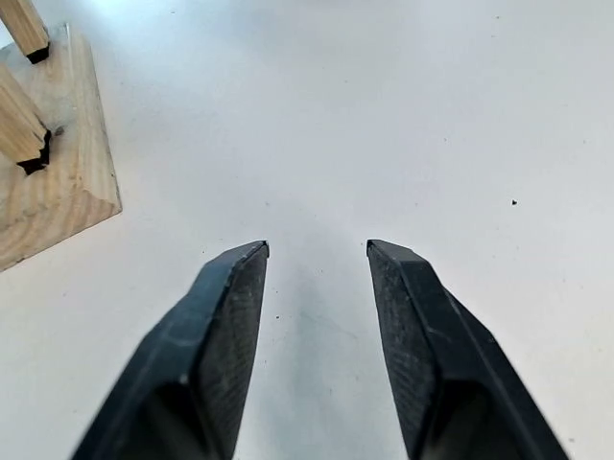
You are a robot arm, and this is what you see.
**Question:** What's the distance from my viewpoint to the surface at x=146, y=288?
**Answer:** 15.2 cm

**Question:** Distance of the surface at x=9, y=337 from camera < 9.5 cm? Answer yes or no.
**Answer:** no

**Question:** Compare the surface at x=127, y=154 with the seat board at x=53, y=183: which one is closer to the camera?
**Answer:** the seat board at x=53, y=183

